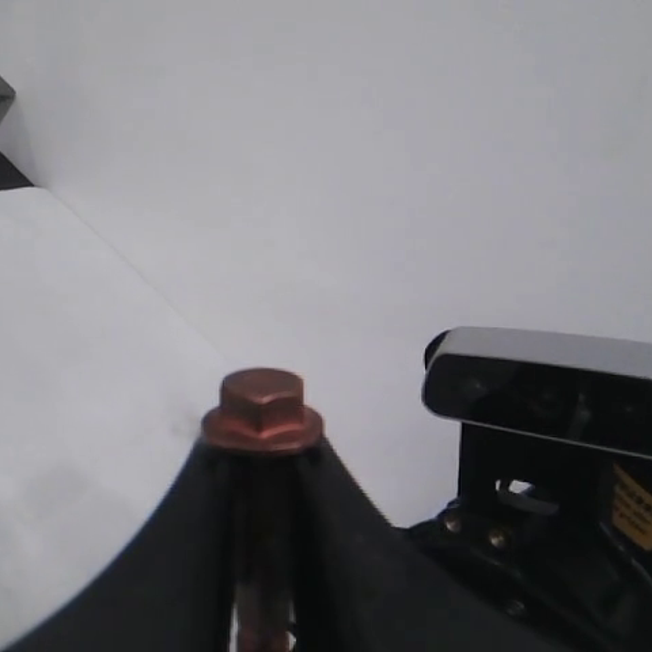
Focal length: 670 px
<question>How far off is the copper-coloured hex-head bolt seen at (262, 414) from whoever took this picture in cm? No need to be exact. Number only.</question>
<answer>11</answer>
<question>I'm about to grab the copper-coloured hex-head bolt seen at (262, 414). How wide is it in cm? No need to be exact. Number only.</question>
<answer>2</answer>
